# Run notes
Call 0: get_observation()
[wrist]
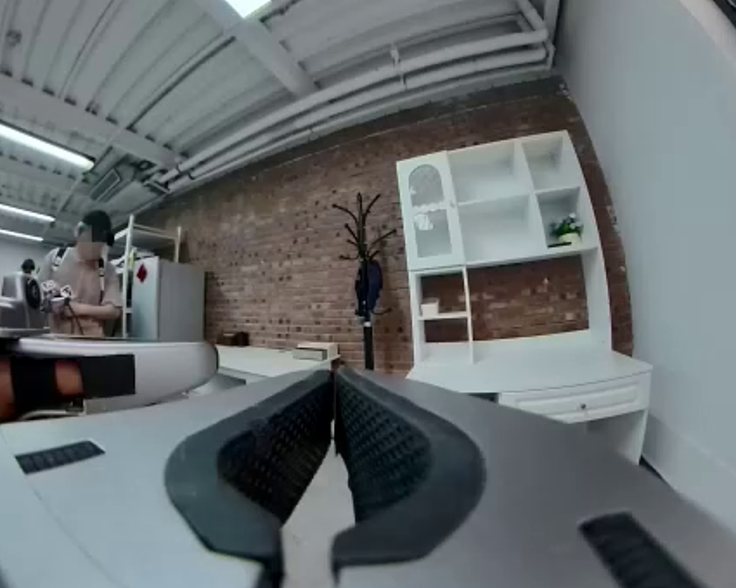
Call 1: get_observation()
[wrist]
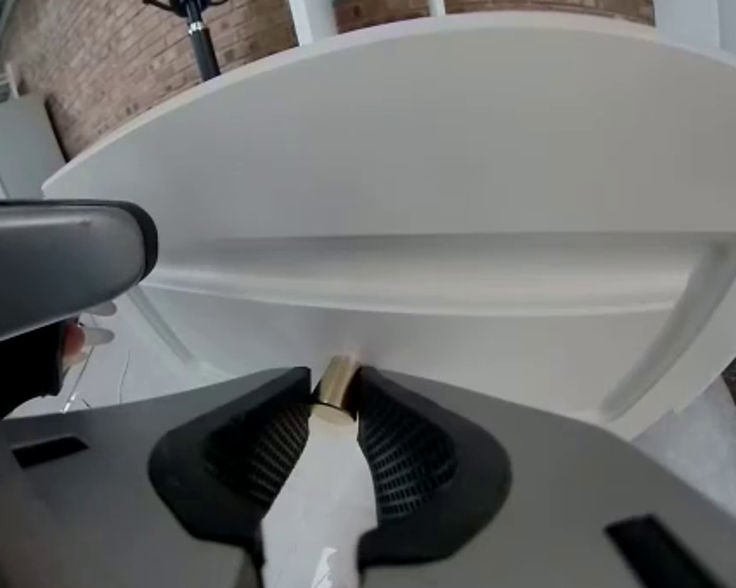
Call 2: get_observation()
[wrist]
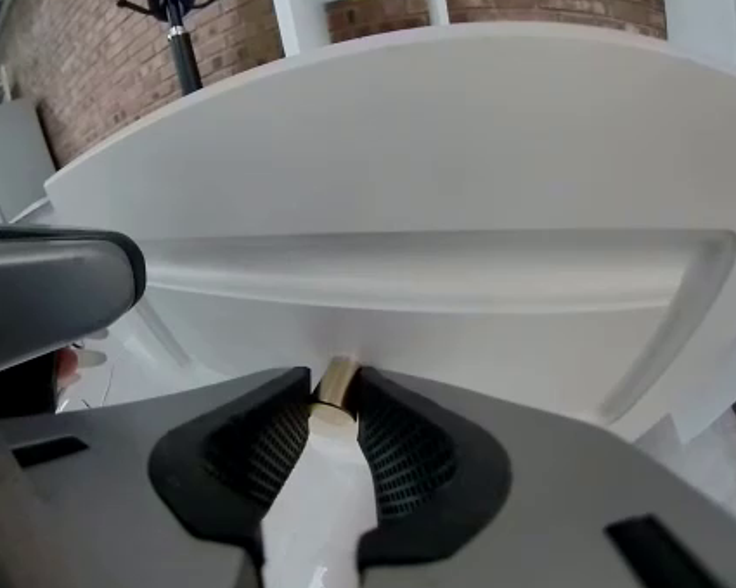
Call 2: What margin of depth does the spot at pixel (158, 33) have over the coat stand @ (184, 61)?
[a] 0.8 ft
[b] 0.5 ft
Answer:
[b] 0.5 ft
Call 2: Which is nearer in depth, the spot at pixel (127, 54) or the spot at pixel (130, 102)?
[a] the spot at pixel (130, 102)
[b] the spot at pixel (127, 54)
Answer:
[b] the spot at pixel (127, 54)
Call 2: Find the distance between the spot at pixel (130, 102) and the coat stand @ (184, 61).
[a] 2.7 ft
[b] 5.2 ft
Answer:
[a] 2.7 ft
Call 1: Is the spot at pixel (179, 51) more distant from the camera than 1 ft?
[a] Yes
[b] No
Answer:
[a] Yes
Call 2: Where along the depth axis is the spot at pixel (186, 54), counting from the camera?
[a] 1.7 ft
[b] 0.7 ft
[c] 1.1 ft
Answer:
[c] 1.1 ft
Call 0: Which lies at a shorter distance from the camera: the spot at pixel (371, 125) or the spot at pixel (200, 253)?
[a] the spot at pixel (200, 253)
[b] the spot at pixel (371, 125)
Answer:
[b] the spot at pixel (371, 125)
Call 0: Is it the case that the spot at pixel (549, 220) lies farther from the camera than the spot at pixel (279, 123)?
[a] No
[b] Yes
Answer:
[a] No
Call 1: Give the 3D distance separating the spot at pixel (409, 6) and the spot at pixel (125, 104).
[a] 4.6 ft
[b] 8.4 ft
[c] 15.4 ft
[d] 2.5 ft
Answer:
[a] 4.6 ft
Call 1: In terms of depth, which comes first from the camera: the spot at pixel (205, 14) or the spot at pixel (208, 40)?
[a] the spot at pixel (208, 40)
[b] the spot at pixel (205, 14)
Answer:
[a] the spot at pixel (208, 40)
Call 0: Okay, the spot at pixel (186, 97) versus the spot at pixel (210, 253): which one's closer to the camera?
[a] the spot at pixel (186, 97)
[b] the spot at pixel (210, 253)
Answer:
[a] the spot at pixel (186, 97)
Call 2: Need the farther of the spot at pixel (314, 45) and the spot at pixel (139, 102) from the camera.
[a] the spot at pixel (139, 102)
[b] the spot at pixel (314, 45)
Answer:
[a] the spot at pixel (139, 102)
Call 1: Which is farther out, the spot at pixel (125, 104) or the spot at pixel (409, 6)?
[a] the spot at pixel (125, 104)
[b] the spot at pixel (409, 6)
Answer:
[a] the spot at pixel (125, 104)
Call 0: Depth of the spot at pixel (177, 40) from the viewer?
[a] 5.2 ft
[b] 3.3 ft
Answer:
[b] 3.3 ft
